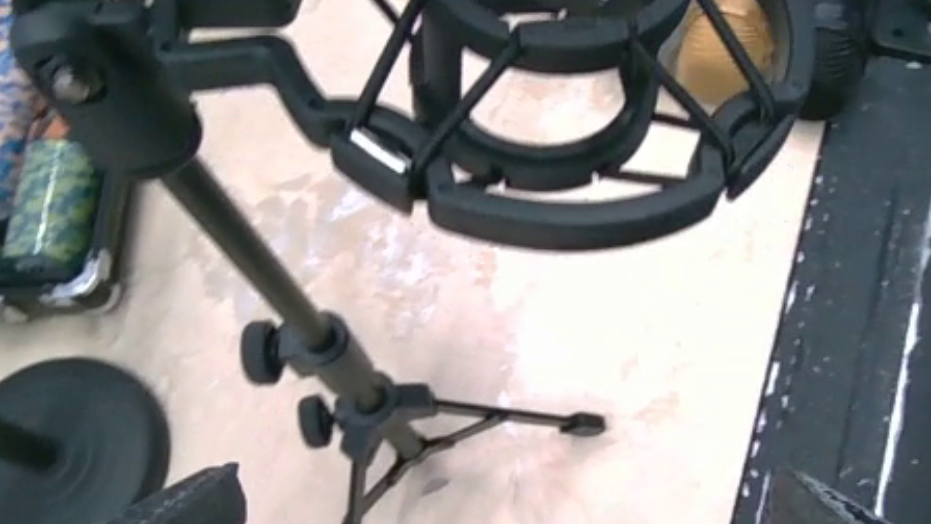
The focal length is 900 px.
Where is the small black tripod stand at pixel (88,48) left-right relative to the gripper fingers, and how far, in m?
Left by 0.069 m
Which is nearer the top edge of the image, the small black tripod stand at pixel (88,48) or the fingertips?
The small black tripod stand at pixel (88,48)
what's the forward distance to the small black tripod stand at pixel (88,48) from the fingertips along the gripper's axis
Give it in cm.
5.4 cm
